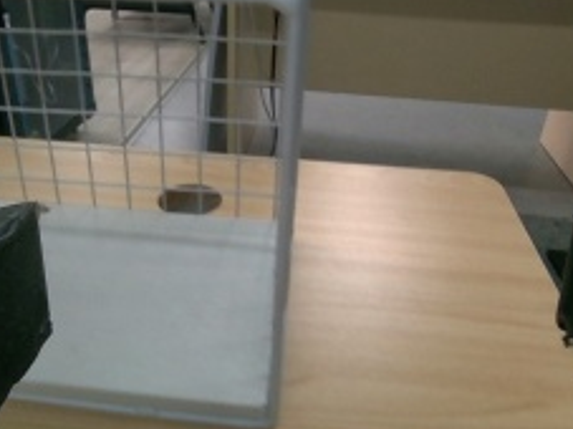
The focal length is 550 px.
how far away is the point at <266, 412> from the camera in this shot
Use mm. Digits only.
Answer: 257
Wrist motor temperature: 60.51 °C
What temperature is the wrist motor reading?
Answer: The wrist motor is reading 60.51 °C.
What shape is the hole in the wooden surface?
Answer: The hole is round, and looks oval from this angle.
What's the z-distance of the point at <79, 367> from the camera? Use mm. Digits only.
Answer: 270
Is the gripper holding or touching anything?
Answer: No, nothing that can be seen.
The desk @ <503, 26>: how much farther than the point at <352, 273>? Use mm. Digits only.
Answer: 1145
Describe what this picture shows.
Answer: A white wire rack with a pale, flat base stands on a light wooden desk that has a cable hole and a rounded corner, with dark gripper fingers at the edges of the view.
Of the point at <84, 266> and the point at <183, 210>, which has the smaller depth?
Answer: point at <84, 266>
